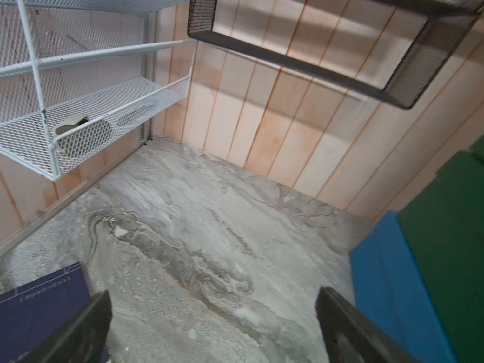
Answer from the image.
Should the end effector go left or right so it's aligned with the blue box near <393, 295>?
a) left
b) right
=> b
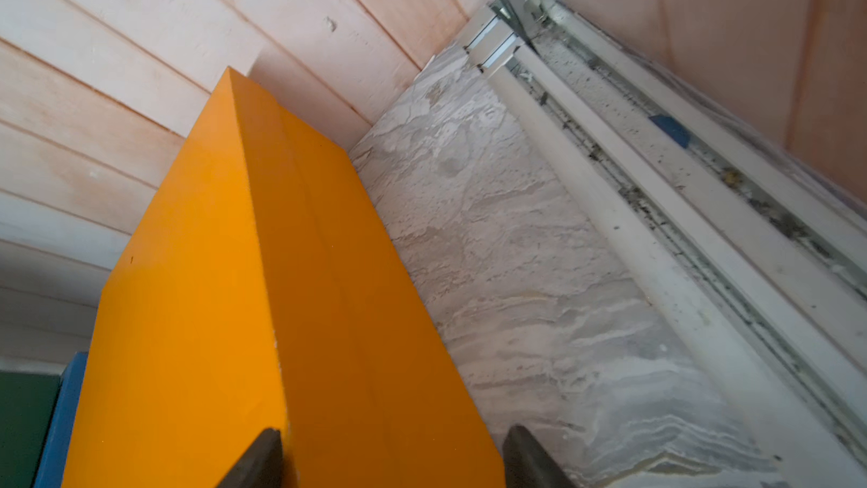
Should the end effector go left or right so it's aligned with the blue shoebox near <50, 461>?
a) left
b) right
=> a
